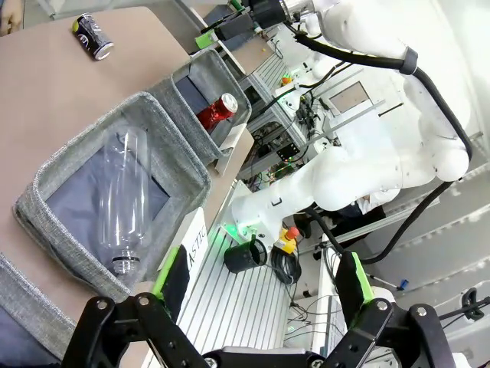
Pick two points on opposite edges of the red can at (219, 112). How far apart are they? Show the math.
Physical size: about 4.8 cm
Endpoints: (212, 103), (224, 119)
Apparent size = sqrt((224 - 212)^2 + (119 - 103)^2) = 20 px
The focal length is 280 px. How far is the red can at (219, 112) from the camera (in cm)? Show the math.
Depth = focal length * physical size / apparent size = 280 * 4.8 / 20 = 67.2 cm
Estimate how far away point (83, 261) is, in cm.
28.2
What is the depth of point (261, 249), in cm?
82.9
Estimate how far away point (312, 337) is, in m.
0.860
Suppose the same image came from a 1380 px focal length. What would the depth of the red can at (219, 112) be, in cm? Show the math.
Depth = focal length * physical size / apparent size = 1380 * 4.8 / 20 = 331.2 cm
